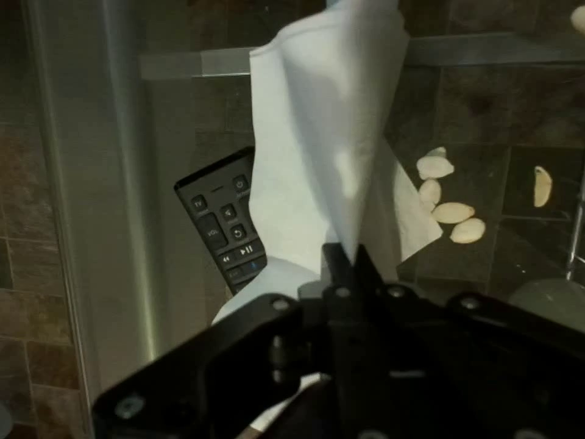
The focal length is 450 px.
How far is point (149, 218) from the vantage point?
307 mm

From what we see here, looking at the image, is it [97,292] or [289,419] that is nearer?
[289,419]

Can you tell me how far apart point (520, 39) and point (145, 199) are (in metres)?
0.245

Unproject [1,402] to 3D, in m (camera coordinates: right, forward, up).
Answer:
(-0.907, 1.339, -0.570)

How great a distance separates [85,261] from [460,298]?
0.268 m

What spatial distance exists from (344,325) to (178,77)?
0.223 metres

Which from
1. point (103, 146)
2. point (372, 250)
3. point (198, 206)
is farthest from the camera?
point (103, 146)

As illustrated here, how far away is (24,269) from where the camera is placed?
1191 mm

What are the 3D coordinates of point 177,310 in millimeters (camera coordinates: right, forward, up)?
(-85, 325, -67)

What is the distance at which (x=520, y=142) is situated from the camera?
10.46 inches

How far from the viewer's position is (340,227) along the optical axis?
0.163 metres

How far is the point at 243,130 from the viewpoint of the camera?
0.932 feet

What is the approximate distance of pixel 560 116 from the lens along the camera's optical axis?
0.260 metres

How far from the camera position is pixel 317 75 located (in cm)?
15.5

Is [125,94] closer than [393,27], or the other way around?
[393,27]

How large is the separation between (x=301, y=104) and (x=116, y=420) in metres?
0.119

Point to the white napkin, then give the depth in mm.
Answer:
(294, 153), 171 mm

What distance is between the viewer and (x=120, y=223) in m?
0.305
